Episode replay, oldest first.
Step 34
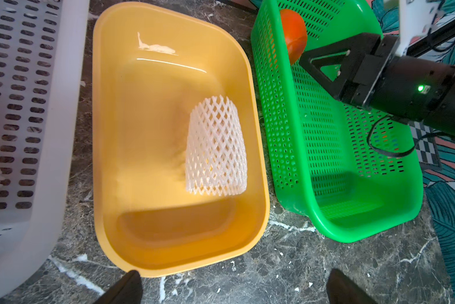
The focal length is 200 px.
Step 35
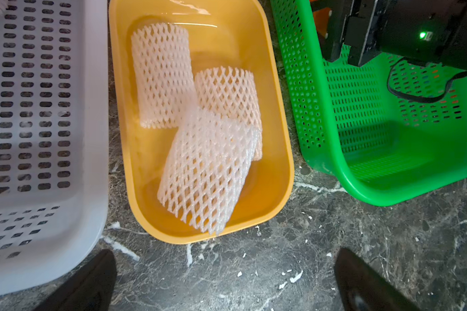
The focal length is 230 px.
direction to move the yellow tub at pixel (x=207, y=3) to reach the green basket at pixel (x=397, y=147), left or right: right
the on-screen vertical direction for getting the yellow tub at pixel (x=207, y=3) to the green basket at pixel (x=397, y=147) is down
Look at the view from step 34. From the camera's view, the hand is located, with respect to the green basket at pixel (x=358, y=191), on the left.
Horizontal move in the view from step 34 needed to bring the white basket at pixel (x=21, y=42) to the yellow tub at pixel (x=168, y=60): right.
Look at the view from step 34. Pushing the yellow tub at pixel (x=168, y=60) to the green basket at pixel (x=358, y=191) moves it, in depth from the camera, farther
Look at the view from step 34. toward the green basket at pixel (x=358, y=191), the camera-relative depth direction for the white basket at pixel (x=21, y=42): farther
